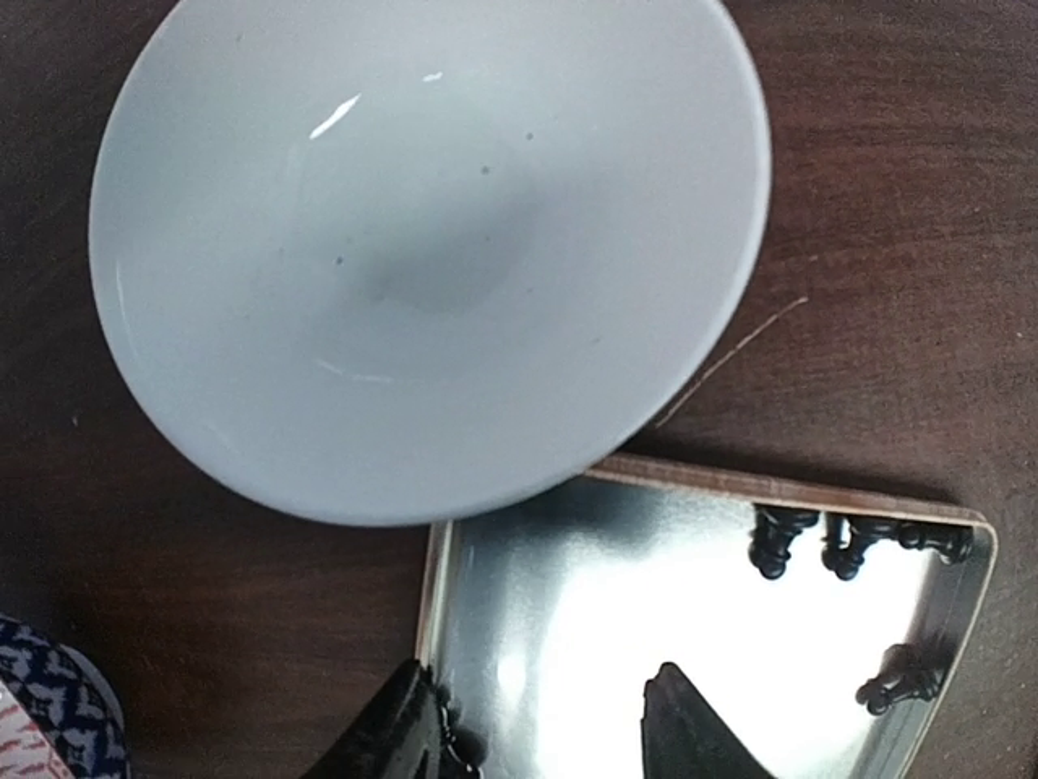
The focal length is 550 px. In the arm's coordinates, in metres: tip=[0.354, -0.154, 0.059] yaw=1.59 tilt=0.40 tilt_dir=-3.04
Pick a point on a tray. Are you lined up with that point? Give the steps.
Tray: pixel (560, 599)
Going straight down, the gripper lands at: (545, 595)
Offset right in the picture ≈ 0.004 m
Offset up in the picture ≈ -0.001 m
Picture right, in the arm's axes = (cos(yaw), sin(yaw)) = (cos(1.59), sin(1.59)) = (-0.019, 1.000)
Picture up, in the arm's axes = (-sin(yaw), cos(yaw)) = (-1.000, -0.019)
Move = offset right · picture right + offset up · picture up = 0.004 · (-0.019, 1.000) + (-0.001) · (-1.000, -0.019) = (0.001, 0.004) m
New position = tip + move = (0.354, -0.154) + (0.001, 0.004) = (0.355, -0.150) m
Distance to move = √(0.001² + 0.004²) = 0.004 m
Lined up (within 0.02 m)? 0.004 < 0.02, so yes
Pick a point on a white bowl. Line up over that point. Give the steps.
White bowl: pixel (419, 247)
Going straight down, the gripper lands at: (545, 595)
Offset right in the picture ≈ -0.031 m
Offset up in the picture ≈ 0.091 m
Picture right, in the arm's axes = (cos(yaw), sin(yaw)) = (cos(1.59), sin(1.59)) = (-0.019, 1.000)
Picture up, in the arm's axes = (-sin(yaw), cos(yaw)) = (-1.000, -0.019)
Move = offset right · picture right + offset up · picture up = -0.031 · (-0.019, 1.000) + 0.091 · (-1.000, -0.019) = (-0.090, -0.033) m
New position = tip + move = (0.354, -0.154) + (-0.090, -0.033) = (0.264, -0.187) m
Distance to move = √((-0.090)² + (-0.033)²) = 0.096 m
Lined up before moving (within 0.02 m)? 0.096 ≥ 0.02, so no
